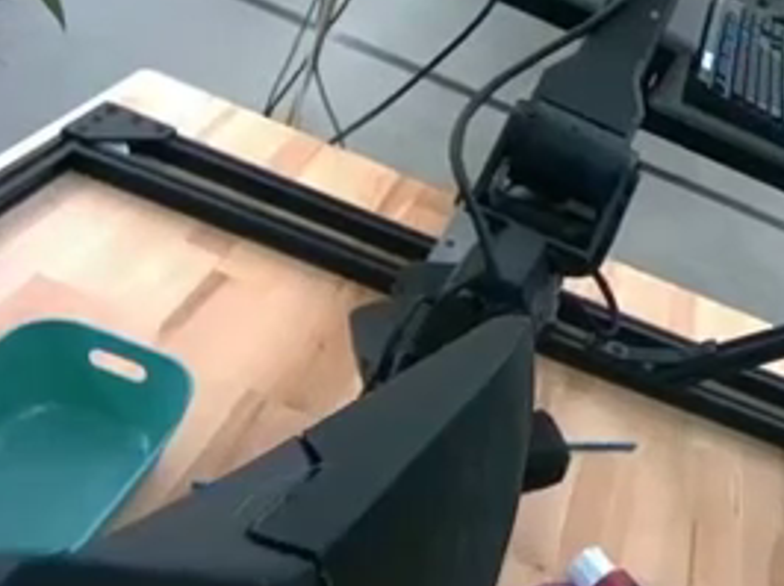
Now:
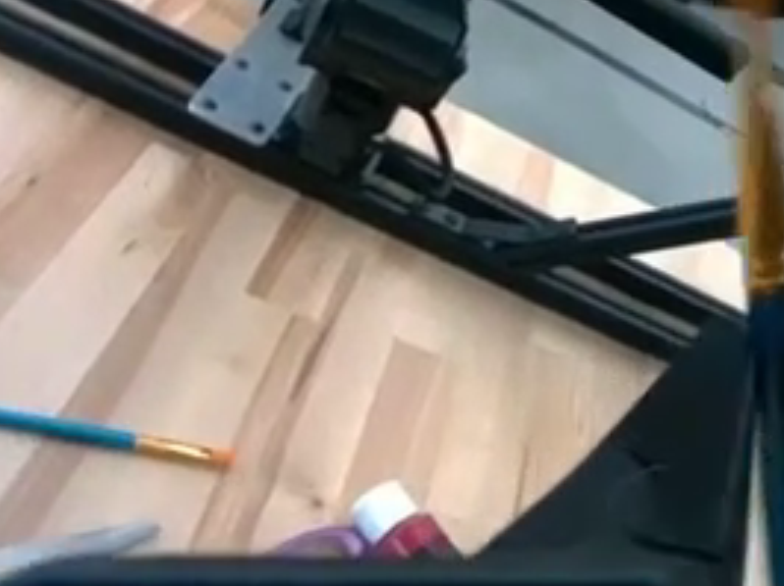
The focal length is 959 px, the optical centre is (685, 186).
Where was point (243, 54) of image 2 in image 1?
[449, 236]
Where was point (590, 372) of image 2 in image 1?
[740, 465]
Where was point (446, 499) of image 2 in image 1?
[636, 565]
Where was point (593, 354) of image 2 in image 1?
[741, 451]
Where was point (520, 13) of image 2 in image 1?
[661, 176]
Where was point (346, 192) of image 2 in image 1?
[536, 336]
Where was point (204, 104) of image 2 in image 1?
[425, 277]
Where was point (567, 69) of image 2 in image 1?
[699, 216]
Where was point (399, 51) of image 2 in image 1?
[569, 222]
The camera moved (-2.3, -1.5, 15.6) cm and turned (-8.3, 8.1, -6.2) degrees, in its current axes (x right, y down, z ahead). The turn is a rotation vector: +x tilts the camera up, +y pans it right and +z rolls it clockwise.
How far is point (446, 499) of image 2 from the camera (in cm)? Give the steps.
Match in image 1: (636, 565)
Lens distortion: small
With the camera's turn undone = (636, 565) rotated by (8.3, -8.1, 6.2) degrees = (471, 403)
Disparity in y = 403 − 499 = -96 px
Pixels from centre = 403 − 186 = 217 px
Depth = (focal length × move down − pixels from centre × move ahead) ÷ disparity = (959 × (-1.5) − 217 × 15.6) ÷ (-96) = (-1438.5 − 3385.2) ÷ (-96) = -4823.7 ÷ (-96) = 50.2 cm
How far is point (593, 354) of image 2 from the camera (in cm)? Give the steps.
Match in image 1: (741, 451)
Lens distortion: small
With the camera's turn undone = (741, 451) rotated by (8.3, -8.1, 6.2) degrees = (585, 304)
Disparity in y = 304 − 354 = -50 px
Pixels from centre = 304 − 186 = 118 px
Depth = (focal length × move down − pixels from centre × move ahead) ÷ disparity = (959 × (-1.5) − 118 × 15.6) ÷ (-50) = (-1438.5 − 1840.8) ÷ (-50) = -3279.3 ÷ (-50) = 65.6 cm
